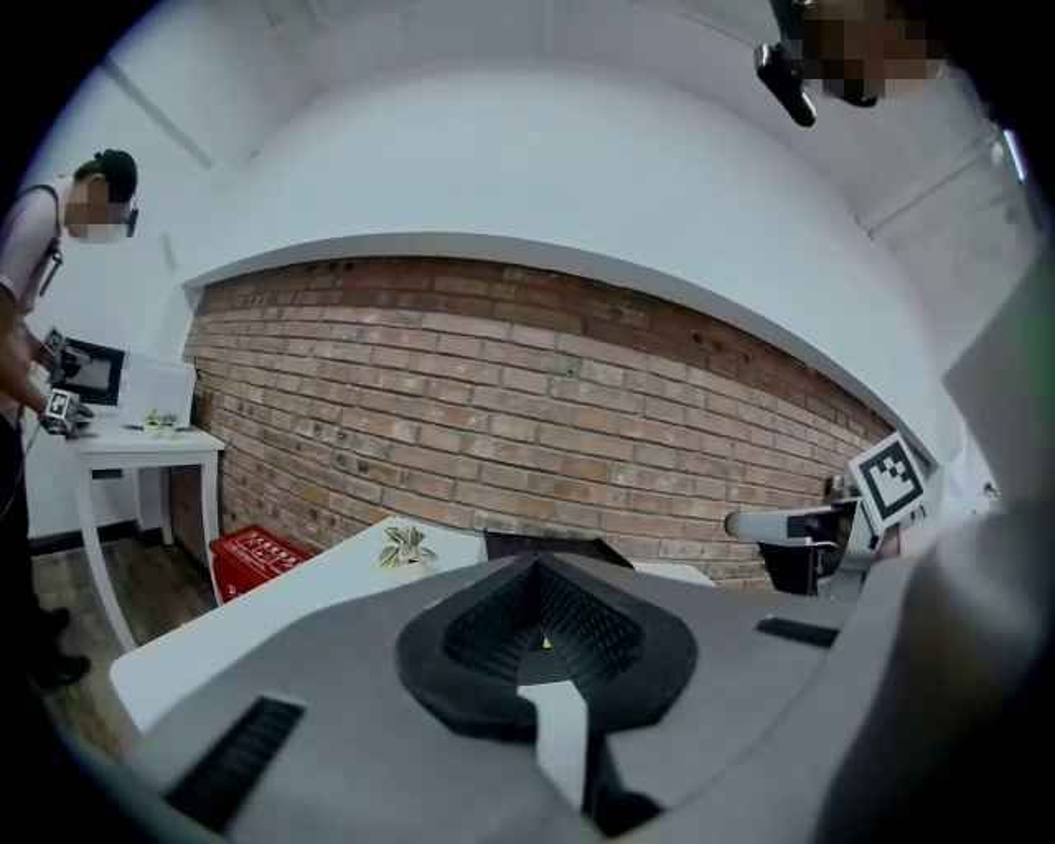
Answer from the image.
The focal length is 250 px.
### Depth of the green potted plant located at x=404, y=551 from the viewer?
Approximately 12.4 inches

